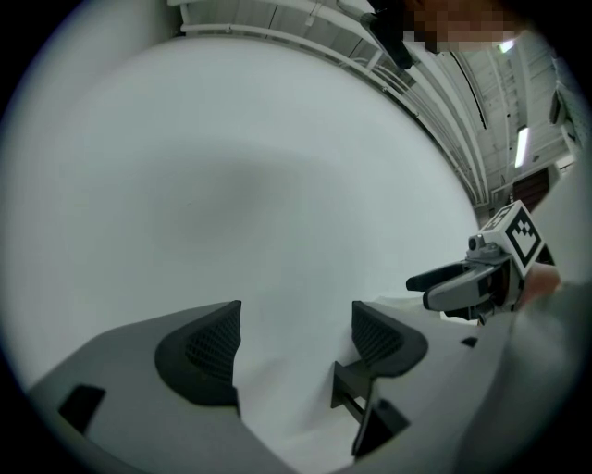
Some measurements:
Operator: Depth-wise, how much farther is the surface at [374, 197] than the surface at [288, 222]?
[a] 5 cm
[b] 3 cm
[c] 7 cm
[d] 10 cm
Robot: c
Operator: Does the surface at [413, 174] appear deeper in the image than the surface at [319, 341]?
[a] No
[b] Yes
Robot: b
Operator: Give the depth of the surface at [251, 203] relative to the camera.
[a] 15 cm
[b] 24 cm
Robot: a
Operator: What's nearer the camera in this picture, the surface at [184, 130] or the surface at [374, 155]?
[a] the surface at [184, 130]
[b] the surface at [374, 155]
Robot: a
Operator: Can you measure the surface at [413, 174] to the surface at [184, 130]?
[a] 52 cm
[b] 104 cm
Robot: a
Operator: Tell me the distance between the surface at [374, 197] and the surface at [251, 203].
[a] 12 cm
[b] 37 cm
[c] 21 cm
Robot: c
